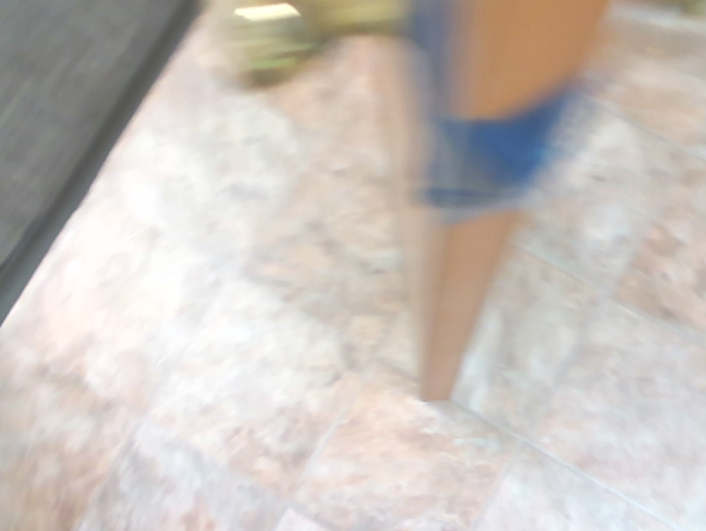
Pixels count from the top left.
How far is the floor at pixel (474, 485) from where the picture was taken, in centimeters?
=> 119.3 centimeters
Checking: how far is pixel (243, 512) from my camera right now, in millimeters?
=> 1191 millimeters
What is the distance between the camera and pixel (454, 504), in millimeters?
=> 1189 millimeters
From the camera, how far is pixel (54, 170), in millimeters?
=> 1276 millimeters
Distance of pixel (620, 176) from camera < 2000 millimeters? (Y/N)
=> Y
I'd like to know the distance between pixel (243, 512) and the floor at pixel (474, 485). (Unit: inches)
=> 10.6 inches
